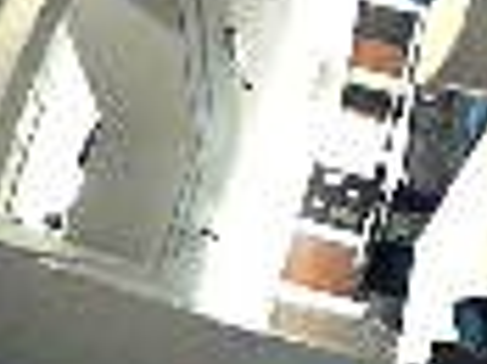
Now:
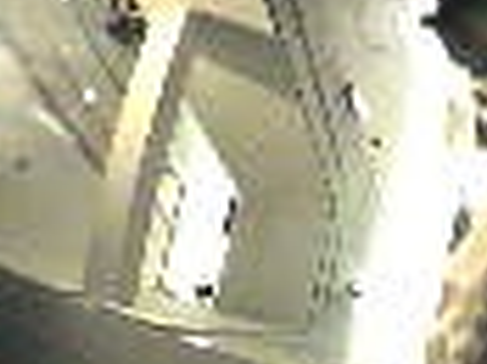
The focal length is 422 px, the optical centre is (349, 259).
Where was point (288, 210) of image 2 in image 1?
[150, 145]
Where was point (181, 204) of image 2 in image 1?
[37, 130]
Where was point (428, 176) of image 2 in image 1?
[290, 129]
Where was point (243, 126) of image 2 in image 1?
[117, 51]
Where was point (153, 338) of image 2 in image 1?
[11, 261]
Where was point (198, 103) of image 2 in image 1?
[74, 21]
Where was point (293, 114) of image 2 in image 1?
[170, 47]
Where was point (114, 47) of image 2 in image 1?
out of view
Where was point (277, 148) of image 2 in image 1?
[148, 78]
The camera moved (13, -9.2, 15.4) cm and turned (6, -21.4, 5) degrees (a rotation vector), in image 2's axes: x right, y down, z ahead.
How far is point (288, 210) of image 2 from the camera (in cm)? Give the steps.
Match in image 1: (150, 145)
Lens distortion: too large to triangulate
Depth by eye ≈ 348.0 cm
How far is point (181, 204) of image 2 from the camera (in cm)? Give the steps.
Match in image 1: (37, 130)
Lens distortion: too large to triangulate
Depth by eye ≈ 400.0 cm
